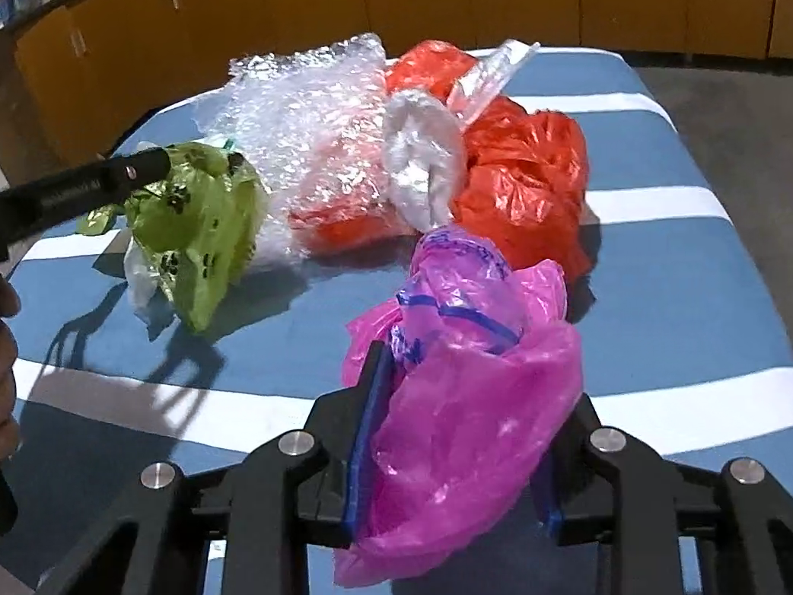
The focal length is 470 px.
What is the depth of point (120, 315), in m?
0.23
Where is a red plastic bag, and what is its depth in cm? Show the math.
Pixel: (527, 165)
Edge pixels: (467, 178), (584, 197)
Apparent span = sqrt((584 - 467)^2 + (197 - 178)^2) = 119 px
Real span ≈ 5.1 cm
Distance from the camera = focal length * real span / apparent span = 470 * 5.1 / 119 = 20.1 cm
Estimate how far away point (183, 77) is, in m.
1.66
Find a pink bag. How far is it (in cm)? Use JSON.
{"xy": [472, 313], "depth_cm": 10.6}
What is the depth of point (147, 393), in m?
0.18
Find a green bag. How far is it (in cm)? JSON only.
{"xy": [193, 224], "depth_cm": 21.5}
